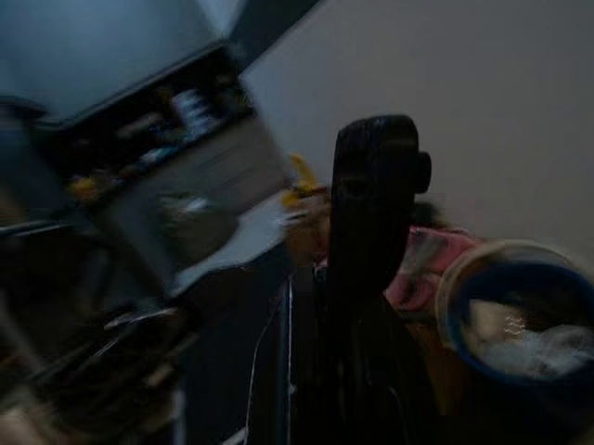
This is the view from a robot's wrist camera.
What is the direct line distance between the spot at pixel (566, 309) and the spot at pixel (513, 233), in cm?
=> About 17.8 cm
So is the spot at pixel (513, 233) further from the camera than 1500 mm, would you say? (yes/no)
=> No
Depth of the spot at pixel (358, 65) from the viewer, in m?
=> About 0.877 m
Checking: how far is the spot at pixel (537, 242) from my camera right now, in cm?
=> About 78.1 cm
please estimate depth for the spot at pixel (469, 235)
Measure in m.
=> About 0.945 m
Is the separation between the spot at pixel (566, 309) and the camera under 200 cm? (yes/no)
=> Yes
